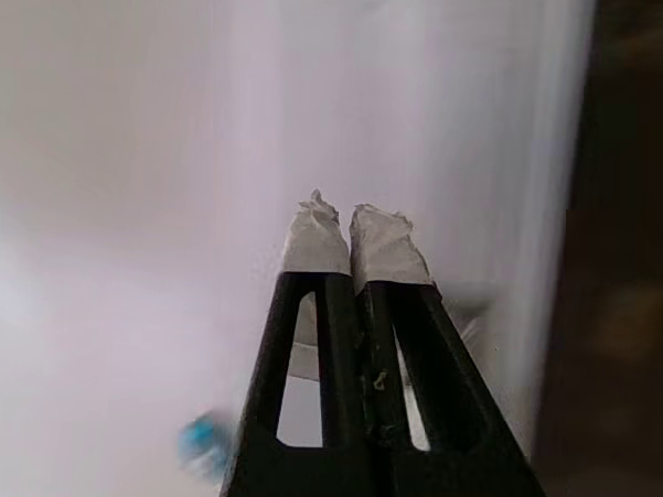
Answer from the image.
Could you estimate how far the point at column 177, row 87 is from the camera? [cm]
around 42.9 cm
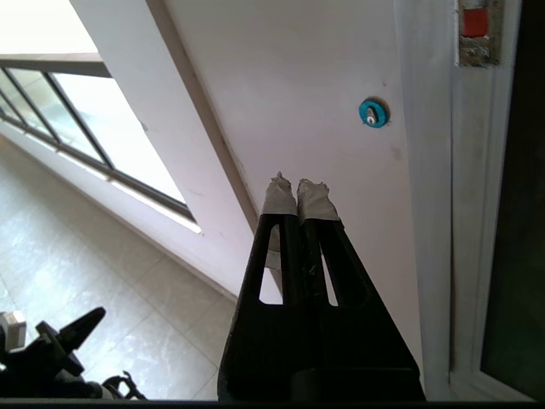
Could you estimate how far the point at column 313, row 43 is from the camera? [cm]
around 53.8 cm
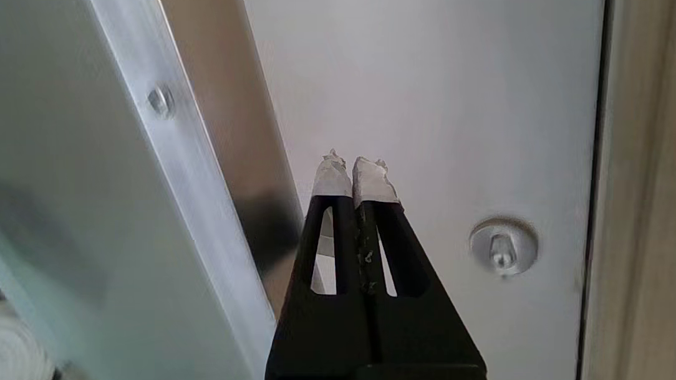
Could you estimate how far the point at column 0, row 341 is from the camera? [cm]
around 54.7 cm
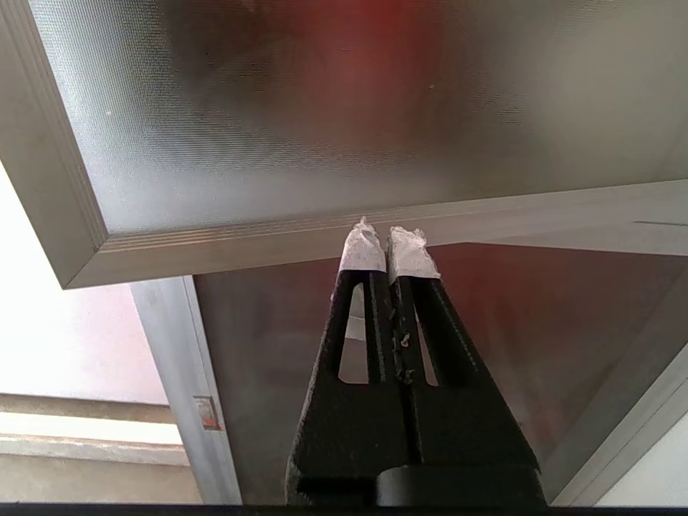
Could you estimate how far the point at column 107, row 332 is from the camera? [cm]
around 86.9 cm
